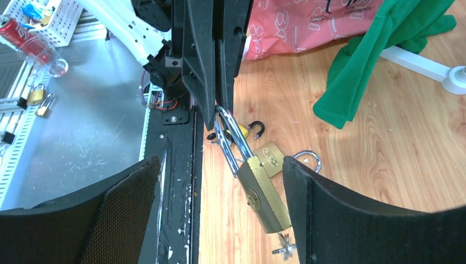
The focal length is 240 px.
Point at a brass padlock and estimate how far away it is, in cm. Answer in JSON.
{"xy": [43, 109], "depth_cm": 65.1}
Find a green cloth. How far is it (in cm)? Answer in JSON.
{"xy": [418, 16], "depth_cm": 40.6}
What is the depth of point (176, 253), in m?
0.454
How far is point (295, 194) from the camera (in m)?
0.120
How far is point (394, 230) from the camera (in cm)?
4.9
